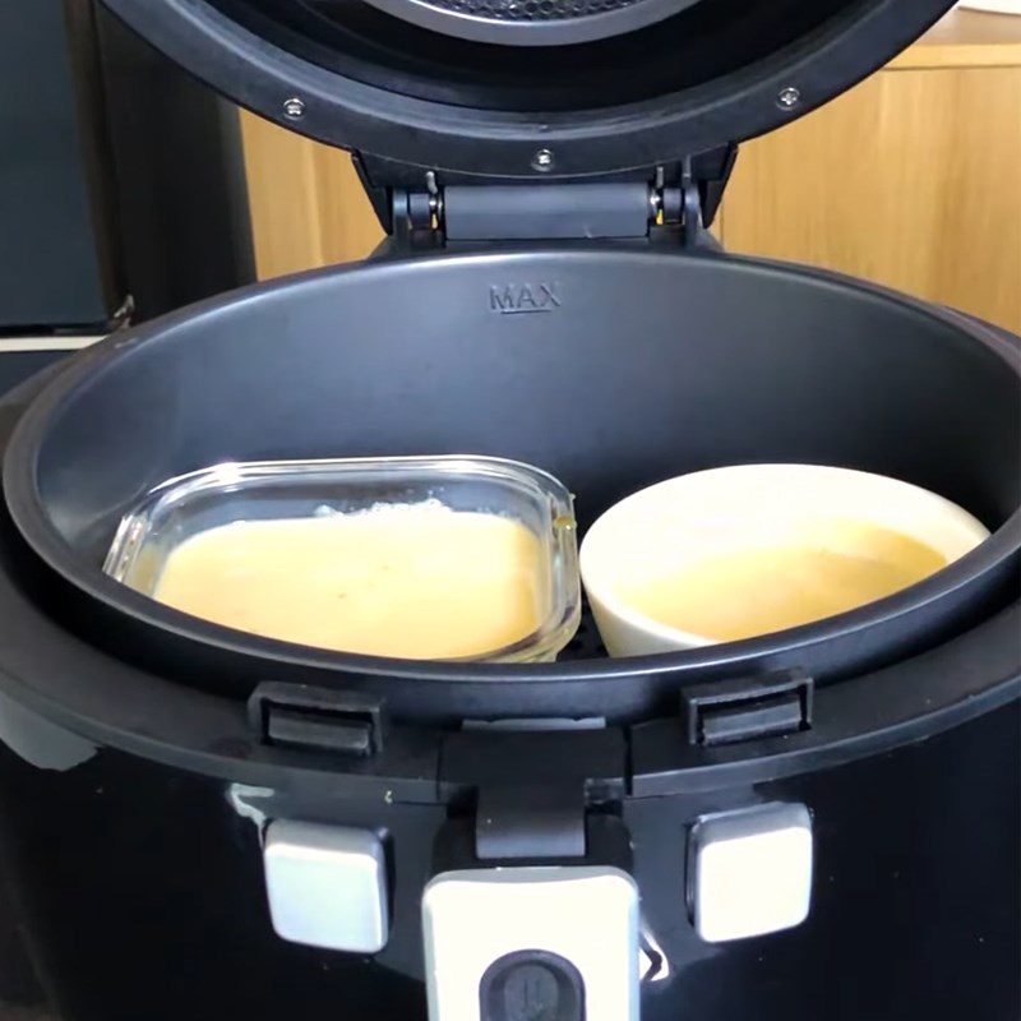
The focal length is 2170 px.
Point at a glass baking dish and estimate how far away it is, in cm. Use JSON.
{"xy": [360, 502], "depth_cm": 60.4}
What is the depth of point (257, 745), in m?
0.423
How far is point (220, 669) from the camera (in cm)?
44.0
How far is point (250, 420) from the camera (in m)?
0.593
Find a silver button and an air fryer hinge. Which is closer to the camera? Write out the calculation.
Silver button: pixel (327, 886), depth ≈ 42.1 cm
Air fryer hinge: pixel (549, 204), depth ≈ 59.5 cm
Depths: 42.1 < 59.5
Answer: silver button
